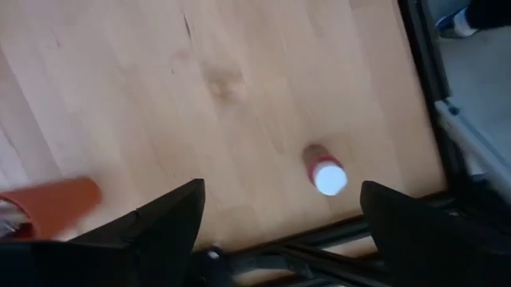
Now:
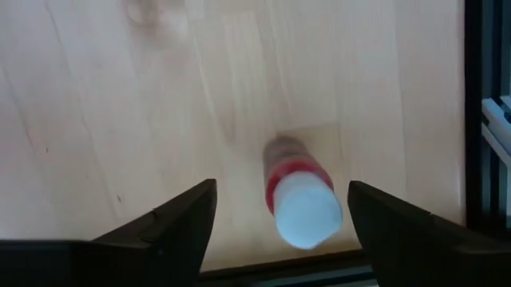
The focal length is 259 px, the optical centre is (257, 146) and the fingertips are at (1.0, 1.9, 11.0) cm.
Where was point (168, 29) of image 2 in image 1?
[235, 94]
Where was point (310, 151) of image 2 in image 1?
[330, 151]
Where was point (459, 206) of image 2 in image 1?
[438, 172]
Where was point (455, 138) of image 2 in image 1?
[424, 128]
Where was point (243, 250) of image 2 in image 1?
[298, 221]
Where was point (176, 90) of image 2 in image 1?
[244, 128]
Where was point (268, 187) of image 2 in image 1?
[309, 175]
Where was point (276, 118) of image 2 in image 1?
[306, 134]
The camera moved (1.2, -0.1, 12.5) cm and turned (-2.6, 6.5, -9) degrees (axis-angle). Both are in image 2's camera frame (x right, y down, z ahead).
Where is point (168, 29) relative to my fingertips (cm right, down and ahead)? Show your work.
Match in image 1: (235, 94)
Lens distortion: small
Corrected for the turn = (235, 94) rotated by (2.6, -6.5, 9) degrees = (214, 76)
Disparity in y = 76 - 29 = 47 px
Pixels from centre = 76 - 146 = -70 px
Depth = (focal length × move down - pixels from centre × move ahead) / disparity = (259 × (-0.1) - (-70) × 12.5) / 47 = (-25.9 - (-875)) / 47 = 849.1 / 47 = 18.1 cm
Right of the camera = (x - centre x) × depth / focal length = (168 - 257) × 18.1 / 259 = -6.2 cm
Down from the camera = (y - centre y) × depth / focal length = (29 - 146) × 18.1 / 259 = -8.2 cm
Offset = (right, down, depth) - fingertips = (-6.2, -8.2, 18.1) - (1.0, 1.9, 11.0) = (-7.2, -10.1, 7.1) cm
Between the fingers? no
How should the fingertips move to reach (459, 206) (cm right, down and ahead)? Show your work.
Match in image 1: (438, 172)
Lens distortion: small
Corrected for the turn = (438, 172) rotated by (2.6, -6.5, 9) degrees = (392, 183)
Disparity in x = 392 - 459 = -67 px
Pixels from centre = 392 - 257 = 135 px
Depth = (focal length × move right - pixels from centre × move ahead) / disparity = (259 × 1.2 - 135 × 12.5) / (-67) = (310.8 - 1687.5) / (-67) = -1376.7 / (-67) = 20.5 cm
Right of the camera = (x - centre x) × depth / focal length = (459 - 257) × 20.5 / 259 = 16.0 cm
Down from the camera = (y - centre y) × depth / focal length = (206 - 146) × 20.5 / 259 = 4.7 cm
Offset = (right, down, depth) - fingertips = (16.0, 4.7, 20.5) - (1.0, 1.9, 11.0) = (15.0, 2.8, 9.5) cm
Between the fingers? no
